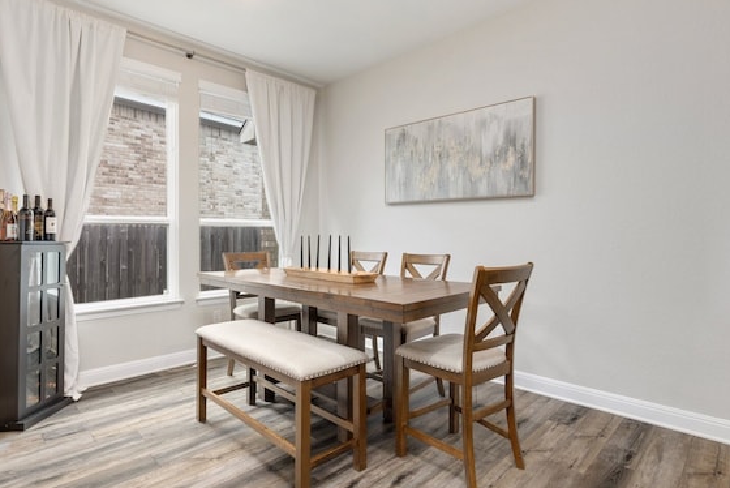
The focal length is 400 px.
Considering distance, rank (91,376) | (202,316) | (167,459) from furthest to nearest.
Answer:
(202,316)
(91,376)
(167,459)

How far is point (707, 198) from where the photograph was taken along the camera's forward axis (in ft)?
7.02

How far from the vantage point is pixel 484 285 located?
1.63 metres

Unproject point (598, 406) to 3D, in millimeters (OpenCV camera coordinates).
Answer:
(1473, 1019, 2525)

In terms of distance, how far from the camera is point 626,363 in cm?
243

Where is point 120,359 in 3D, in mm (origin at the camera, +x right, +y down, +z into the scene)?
(-1832, 864, 3055)

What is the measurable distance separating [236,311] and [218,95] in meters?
1.98

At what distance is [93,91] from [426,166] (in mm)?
2526

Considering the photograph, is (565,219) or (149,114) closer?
(565,219)

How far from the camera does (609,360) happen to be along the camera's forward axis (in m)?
2.50

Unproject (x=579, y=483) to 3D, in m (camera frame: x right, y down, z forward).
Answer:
(0.94, 1.04, 1.76)

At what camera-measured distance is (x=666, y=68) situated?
7.39 feet

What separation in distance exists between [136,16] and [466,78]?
2.54m

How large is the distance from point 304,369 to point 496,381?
1.84 metres

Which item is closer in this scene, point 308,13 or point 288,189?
point 308,13

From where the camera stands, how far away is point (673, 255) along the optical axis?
7.38ft

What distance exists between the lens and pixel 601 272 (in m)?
2.51

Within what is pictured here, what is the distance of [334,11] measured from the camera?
291 cm

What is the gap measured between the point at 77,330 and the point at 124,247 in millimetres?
694

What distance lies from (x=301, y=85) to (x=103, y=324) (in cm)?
286

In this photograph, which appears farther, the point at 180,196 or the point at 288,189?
the point at 288,189

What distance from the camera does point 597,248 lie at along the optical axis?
8.29ft

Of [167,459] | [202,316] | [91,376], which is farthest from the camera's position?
[202,316]
